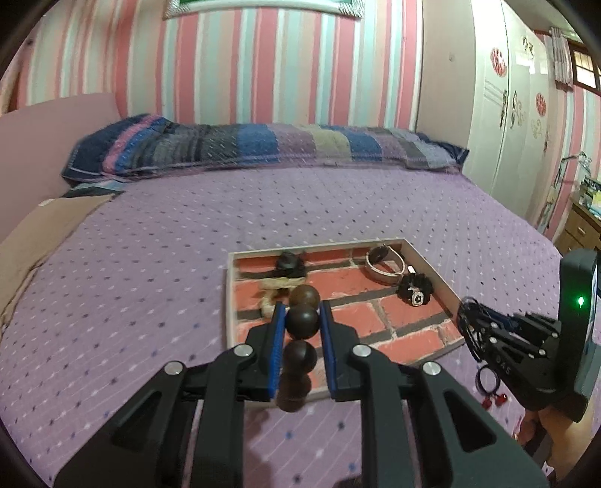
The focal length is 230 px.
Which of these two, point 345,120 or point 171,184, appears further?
point 345,120

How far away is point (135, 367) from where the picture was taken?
207 millimetres

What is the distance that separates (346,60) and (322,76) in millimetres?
220

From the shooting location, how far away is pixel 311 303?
0.125m

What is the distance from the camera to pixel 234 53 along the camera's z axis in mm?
1065

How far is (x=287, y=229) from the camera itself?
19.68 inches

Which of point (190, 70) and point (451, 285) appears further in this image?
point (190, 70)

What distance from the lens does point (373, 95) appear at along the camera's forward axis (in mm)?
1364

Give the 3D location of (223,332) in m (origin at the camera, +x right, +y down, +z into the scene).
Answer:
(-0.102, 0.113, 0.280)

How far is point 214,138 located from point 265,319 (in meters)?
0.887

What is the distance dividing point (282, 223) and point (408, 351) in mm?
368

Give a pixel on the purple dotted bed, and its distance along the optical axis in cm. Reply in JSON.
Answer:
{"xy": [132, 263], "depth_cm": 37.2}

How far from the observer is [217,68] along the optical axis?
3.617ft

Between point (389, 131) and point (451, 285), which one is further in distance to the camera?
point (389, 131)

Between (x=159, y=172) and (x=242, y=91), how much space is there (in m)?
0.850

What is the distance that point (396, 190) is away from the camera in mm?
774

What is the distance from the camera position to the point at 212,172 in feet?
2.771

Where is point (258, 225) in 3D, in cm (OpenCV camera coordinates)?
(-9.3, -4.6, 51.0)

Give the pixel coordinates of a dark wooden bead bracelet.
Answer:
[301, 319]
